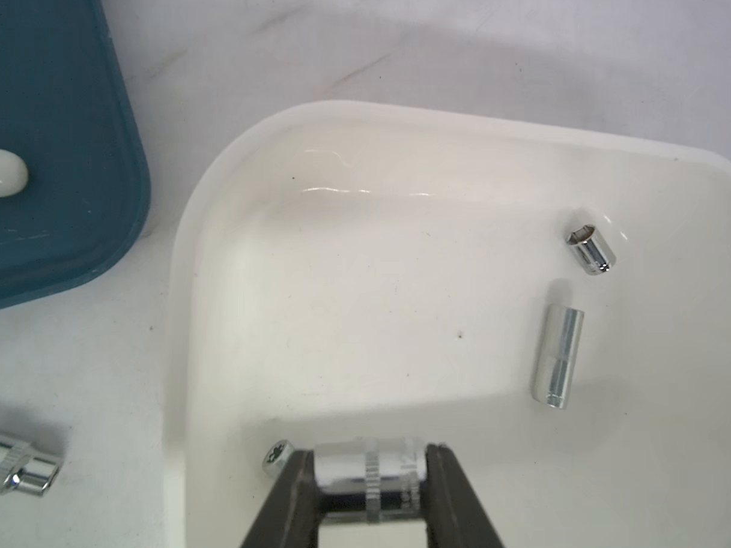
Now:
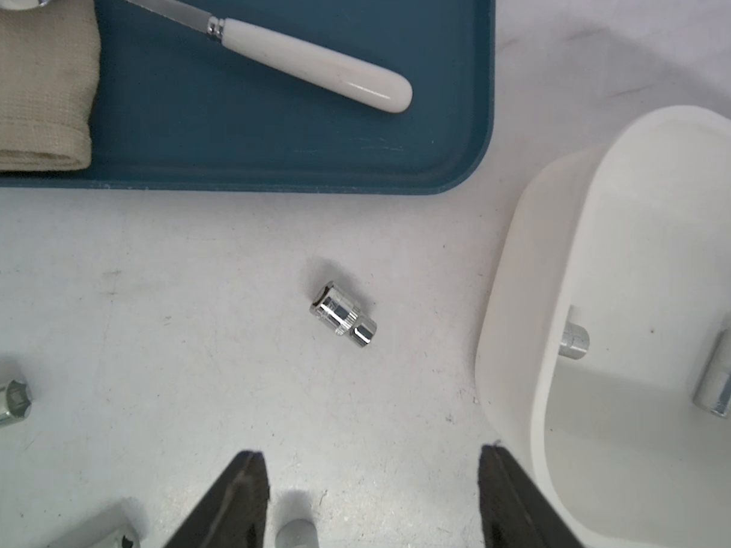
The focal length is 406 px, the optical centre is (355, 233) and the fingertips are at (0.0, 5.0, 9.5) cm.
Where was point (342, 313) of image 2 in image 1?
out of view
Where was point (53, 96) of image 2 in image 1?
out of view
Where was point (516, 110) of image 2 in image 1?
[207, 138]
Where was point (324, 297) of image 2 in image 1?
out of view
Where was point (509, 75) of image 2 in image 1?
[184, 98]
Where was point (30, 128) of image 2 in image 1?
out of view
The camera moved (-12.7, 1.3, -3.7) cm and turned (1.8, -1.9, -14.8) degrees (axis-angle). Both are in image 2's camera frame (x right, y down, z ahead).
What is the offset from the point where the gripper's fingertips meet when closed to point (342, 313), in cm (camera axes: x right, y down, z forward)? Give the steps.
In image 1: out of view, so can't triangulate
Depth ~ 17.5 cm
Right of the camera ~ -0.6 cm
Down from the camera ~ 3.2 cm
From the fingertips = (right, down, depth) - fingertips = (-0.6, 3.2, 17.5) - (0.0, 5.0, 9.5) = (-0.6, -1.8, 8.0) cm
Would the fingertips close on that exact spot? no
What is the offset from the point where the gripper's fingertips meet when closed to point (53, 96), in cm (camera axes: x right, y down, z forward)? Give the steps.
In image 1: out of view, so can't triangulate
Depth ~ 13.8 cm
Right of the camera ~ -10.3 cm
Down from the camera ~ -4.4 cm
From the fingertips = (right, down, depth) - fingertips = (-10.3, -4.4, 13.8) - (0.0, 5.0, 9.5) = (-10.3, -9.4, 4.3) cm
Would the fingertips close on that exact spot? no
